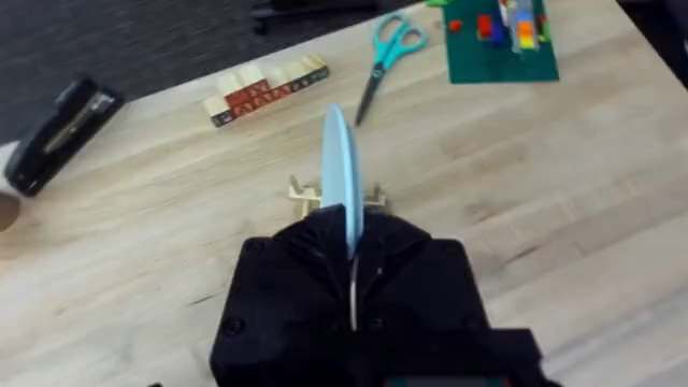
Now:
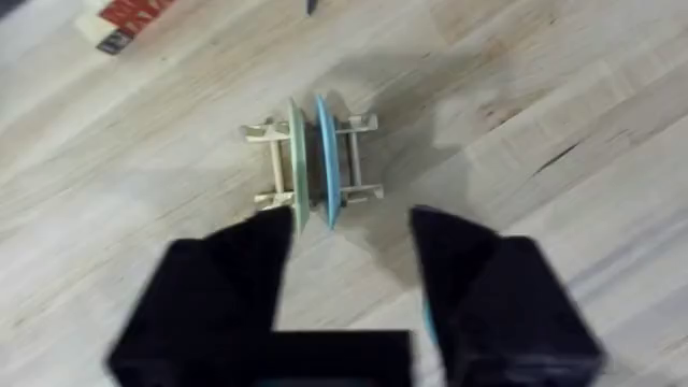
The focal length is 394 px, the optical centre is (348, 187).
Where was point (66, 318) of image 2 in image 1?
[101, 312]
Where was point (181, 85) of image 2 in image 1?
[255, 153]
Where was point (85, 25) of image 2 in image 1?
[210, 103]
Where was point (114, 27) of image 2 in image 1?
[227, 108]
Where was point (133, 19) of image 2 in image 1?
[240, 107]
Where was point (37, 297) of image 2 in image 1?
[86, 289]
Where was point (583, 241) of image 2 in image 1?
[544, 327]
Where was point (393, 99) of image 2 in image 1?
[404, 190]
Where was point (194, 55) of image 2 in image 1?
[270, 136]
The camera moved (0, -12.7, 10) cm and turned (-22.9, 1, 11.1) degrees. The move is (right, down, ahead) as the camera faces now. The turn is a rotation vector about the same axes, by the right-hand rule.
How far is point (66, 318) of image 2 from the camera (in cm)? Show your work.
Same point in image 1: (101, 312)
Lens distortion: small
With the camera's turn undone = (101, 312) rotated by (22.9, -1, -11.1) degrees = (120, 195)
Shift in y = 195 - 318 = -123 px
Pixels from centre = 195 - 187 = 8 px
Depth = (focal length * move down - pixels from centre * move ahead) / shift = (394 * (-12.7) - 8 * 10) / (-123) = (-5003.8 - 80) / (-123) = -5083.8 / (-123) = 41.3 cm
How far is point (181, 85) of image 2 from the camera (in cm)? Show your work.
Same point in image 1: (255, 153)
Lens distortion: small
With the camera's turn undone = (255, 153) rotated by (22.9, -1, -11.1) degrees = (215, 3)
Shift in y = 3 - 85 = -82 px
Pixels from centre = 3 - 187 = -184 px
Depth = (focal length * move down - pixels from centre * move ahead) / shift = (394 * (-12.7) - (-184) * 10) / (-82) = (-5003.8 - (-1840)) / (-82) = -3163.8 / (-82) = 38.6 cm
